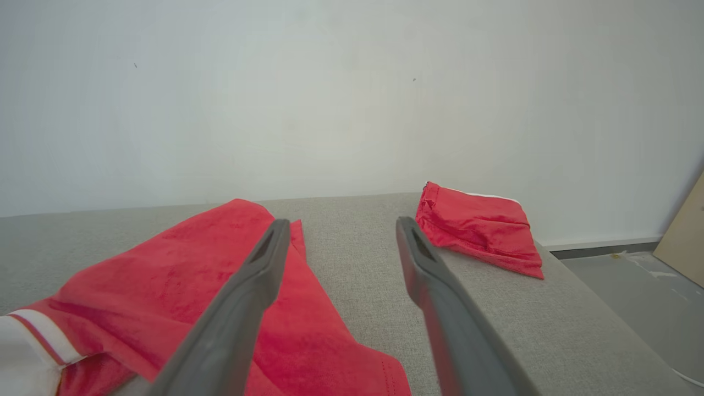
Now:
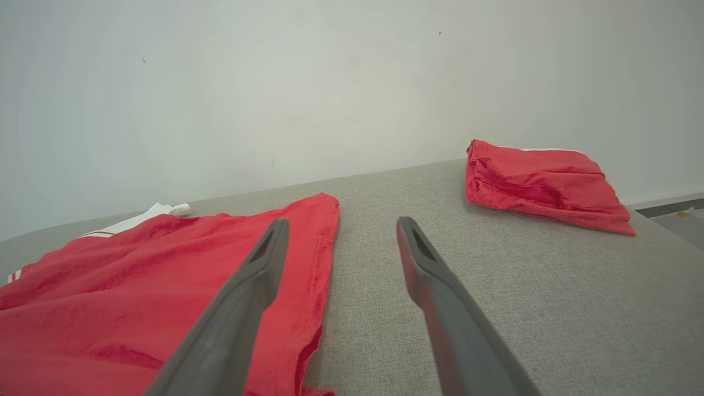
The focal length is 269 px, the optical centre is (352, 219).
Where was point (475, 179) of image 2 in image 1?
[422, 218]
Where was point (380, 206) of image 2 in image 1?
[342, 232]
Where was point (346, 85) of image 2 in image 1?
[326, 113]
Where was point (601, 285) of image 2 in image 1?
[504, 318]
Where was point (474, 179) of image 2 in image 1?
[422, 218]
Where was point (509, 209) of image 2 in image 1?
[445, 247]
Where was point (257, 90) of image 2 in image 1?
[242, 107]
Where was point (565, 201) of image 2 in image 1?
[491, 245]
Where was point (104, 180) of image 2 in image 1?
[78, 173]
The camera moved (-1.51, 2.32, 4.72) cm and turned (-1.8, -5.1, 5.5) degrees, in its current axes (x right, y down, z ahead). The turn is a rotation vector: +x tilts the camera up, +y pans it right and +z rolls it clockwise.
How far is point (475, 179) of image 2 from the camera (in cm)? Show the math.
Match in image 1: (422, 218)
Lens distortion: small
Without the rotation = (422, 218) rotated by (1.8, 5.1, -5.5) degrees = (447, 201)
Parallax in x = 447 − 475 = -28 px
Pixels from centre = 447 − 352 = 95 px
Depth = (focal length × move right − pixels from centre × move ahead) ÷ parallax = (269 × (-1.51) − 95 × 4.72) ÷ (-28) = (-406.19 − 448.4) ÷ (-28) = -854.59 ÷ (-28) = 30.5 cm
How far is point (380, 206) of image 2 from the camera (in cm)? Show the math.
Match in image 1: (342, 232)
Lens distortion: small
Without the rotation = (342, 232) rotated by (1.8, 5.1, -5.5) degrees = (367, 223)
Parallax in y = 223 − 206 = 17 px
Pixels from centre = 223 − 219 = 4 px
Depth = (focal length × move down − pixels from centre × move ahead) ÷ parallax = (269 × 2.32 − 4 × 4.72) ÷ 17 = (624.08 − 18.88) ÷ 17 = 605.2 ÷ 17 = 35.6 cm
